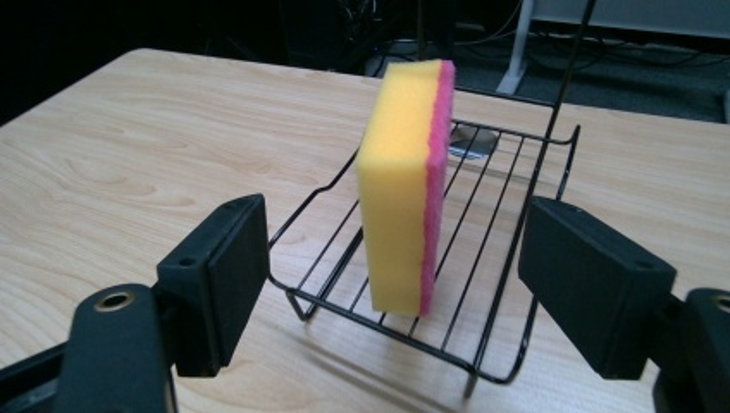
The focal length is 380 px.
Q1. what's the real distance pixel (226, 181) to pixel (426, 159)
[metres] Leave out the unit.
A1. 0.270

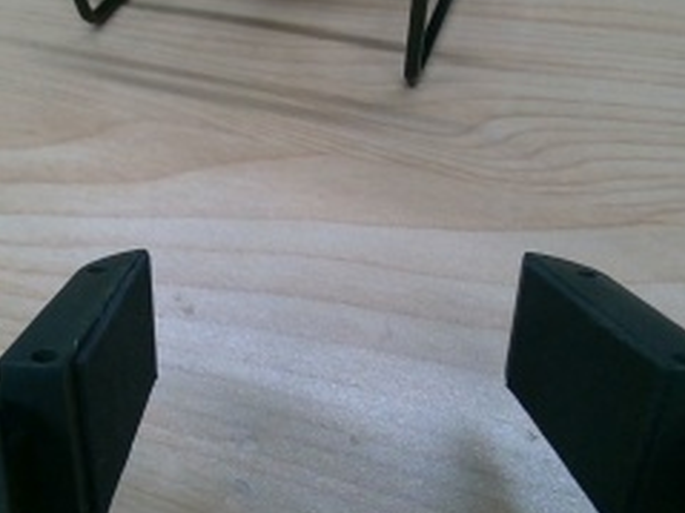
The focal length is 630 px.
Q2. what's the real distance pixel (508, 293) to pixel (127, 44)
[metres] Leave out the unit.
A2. 0.141

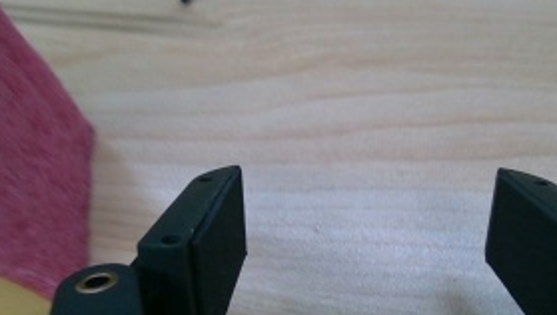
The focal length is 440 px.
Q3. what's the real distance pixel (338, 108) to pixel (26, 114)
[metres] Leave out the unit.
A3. 0.093

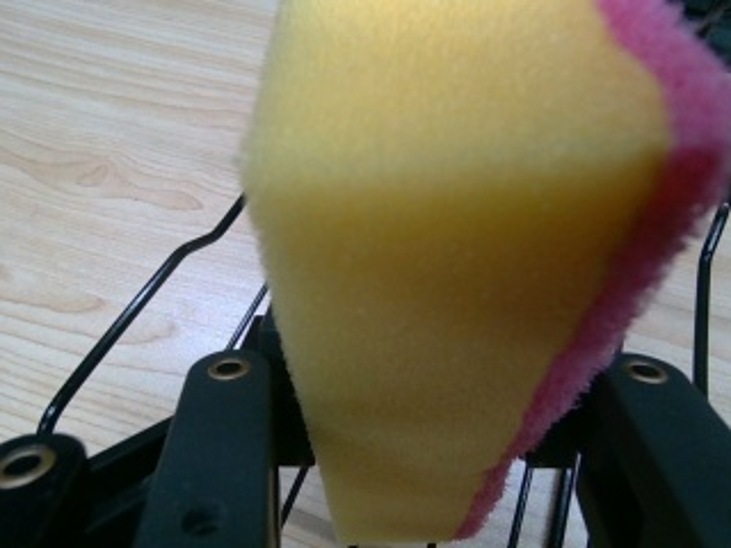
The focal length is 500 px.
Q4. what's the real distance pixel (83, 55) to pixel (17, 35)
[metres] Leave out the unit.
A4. 0.053

